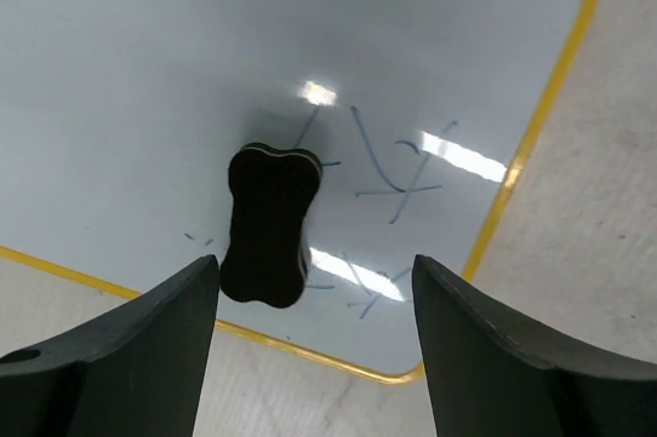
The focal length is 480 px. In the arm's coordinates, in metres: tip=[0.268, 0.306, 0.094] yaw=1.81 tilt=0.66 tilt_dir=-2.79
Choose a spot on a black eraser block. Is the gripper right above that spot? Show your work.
Black eraser block: pixel (274, 183)
Where the gripper would land: (328, 206)
Offset right in the image ≈ -0.022 m
Offset up in the image ≈ 0.014 m
Image right, in the arm's axes = (cos(yaw), sin(yaw)) = (cos(1.81), sin(1.81)) = (-0.237, 0.972)
Image up, in the arm's axes = (-sin(yaw), cos(yaw)) = (-0.972, -0.237)
Move = offset right * image right + offset up * image up = -0.022 * (-0.237, 0.972) + 0.014 * (-0.972, -0.237) = (-0.008, -0.025) m
New position = tip + move = (0.268, 0.306) + (-0.008, -0.025) = (0.260, 0.281) m
Length of the move = sqrt((-0.008)^2 + (-0.025)^2) = 0.026 m
Lined up (within 0.02 m)? 0.026 >= 0.02, so no
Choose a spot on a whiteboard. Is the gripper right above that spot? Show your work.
Whiteboard: pixel (110, 53)
Where the gripper would land: (328, 206)
Offset right in the image ≈ -0.101 m
Offset up in the image ≈ 0.071 m
Image right, in the arm's axes = (cos(yaw), sin(yaw)) = (cos(1.81), sin(1.81)) = (-0.237, 0.972)
Image up, in the arm's axes = (-sin(yaw), cos(yaw)) = (-0.972, -0.237)
Move = offset right * image right + offset up * image up = -0.101 * (-0.237, 0.972) + 0.071 * (-0.972, -0.237) = (-0.045, -0.115) m
New position = tip + move = (0.268, 0.306) + (-0.045, -0.115) = (0.223, 0.191) m
Length of the move = sqrt((-0.045)^2 + (-0.115)^2) = 0.123 m
Lined up (within 0.02 m)? 0.123 >= 0.02, so no
